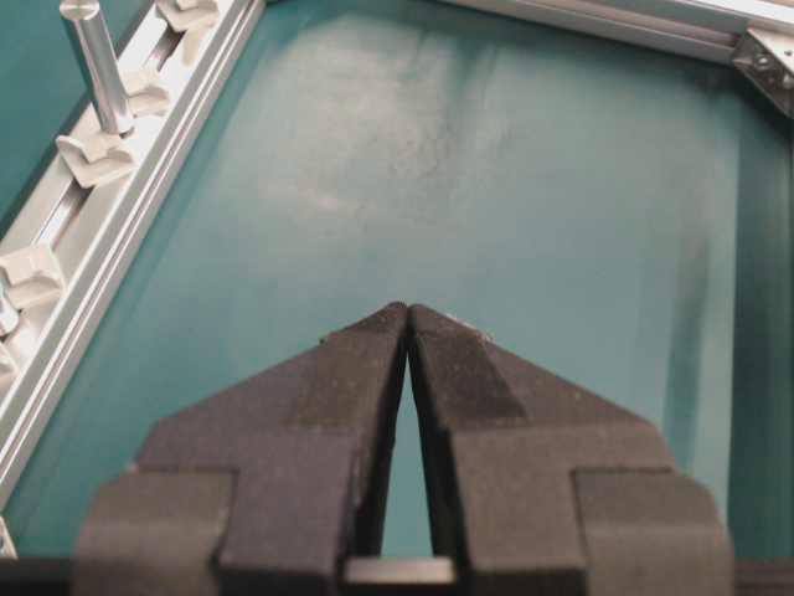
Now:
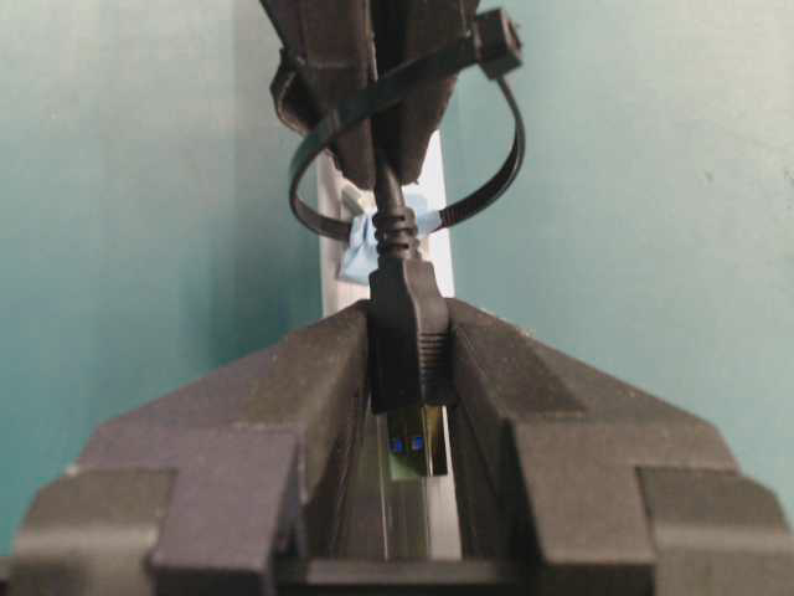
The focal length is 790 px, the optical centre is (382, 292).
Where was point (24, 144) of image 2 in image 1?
[583, 285]
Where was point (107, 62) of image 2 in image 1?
[644, 246]
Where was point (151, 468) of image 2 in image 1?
on the gripper
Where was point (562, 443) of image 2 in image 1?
on the gripper
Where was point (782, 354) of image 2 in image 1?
out of view
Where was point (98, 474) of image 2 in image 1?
on the gripper
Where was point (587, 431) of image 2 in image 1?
on the gripper
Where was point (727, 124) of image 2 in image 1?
out of view
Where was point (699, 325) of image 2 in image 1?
out of view
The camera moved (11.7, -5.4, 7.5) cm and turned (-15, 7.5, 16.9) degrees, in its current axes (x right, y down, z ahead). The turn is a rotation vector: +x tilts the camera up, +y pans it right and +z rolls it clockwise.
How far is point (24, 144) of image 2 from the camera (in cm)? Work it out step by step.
Same point in image 1: (583, 285)
Lens distortion: small
Corrected for the turn = (583, 285) rotated by (15, -7.5, -16.9) degrees = (442, 33)
Disparity in x = 442 - 24 = 418 px
Pixels from centre = 442 - 382 = 60 px
Depth = (focal length * move right - pixels from centre * move ahead) / disparity = (790 * 11.7 - 60 * 7.5) / 418 = (9243 - 450) / 418 = 8793 / 418 = 21.0 cm
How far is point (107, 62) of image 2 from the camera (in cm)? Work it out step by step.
Same point in image 1: (644, 246)
Lens distortion: small
Corrected for the turn = (644, 246) rotated by (15, -7.5, -16.9) degrees = (491, -25)
Disparity in x = 491 - 107 = 384 px
Pixels from centre = 491 - 382 = 109 px
Depth = (focal length * move right - pixels from centre * move ahead) / disparity = (790 * 11.7 - 109 * 7.5) / 384 = (9243 - 817.5) / 384 = 8425.5 / 384 = 21.9 cm
